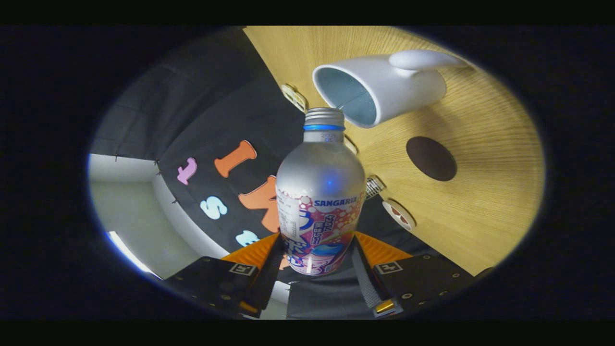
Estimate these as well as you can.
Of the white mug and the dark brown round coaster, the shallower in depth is the white mug.
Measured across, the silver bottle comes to 5.9 cm.
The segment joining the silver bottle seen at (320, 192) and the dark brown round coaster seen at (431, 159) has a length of 20.7 cm.
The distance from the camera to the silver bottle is 8.8 cm.
